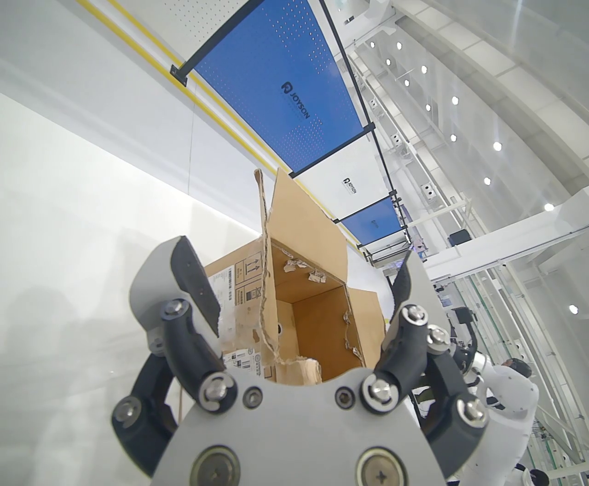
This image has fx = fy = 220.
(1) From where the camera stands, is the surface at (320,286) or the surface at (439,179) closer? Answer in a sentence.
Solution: Of the surface at (320,286) and the surface at (439,179), the lower depth value goes to the surface at (320,286).
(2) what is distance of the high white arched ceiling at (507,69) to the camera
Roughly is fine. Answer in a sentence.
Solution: The photo places the high white arched ceiling at (507,69) at a depth of 4.4 metres.
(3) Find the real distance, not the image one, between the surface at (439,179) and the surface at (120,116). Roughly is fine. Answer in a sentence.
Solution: The distance of the surface at (439,179) from the surface at (120,116) is about 7.2 metres.
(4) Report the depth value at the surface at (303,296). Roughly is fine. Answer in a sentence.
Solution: The surface at (303,296) has a depth from the camera of 0.5 metres.
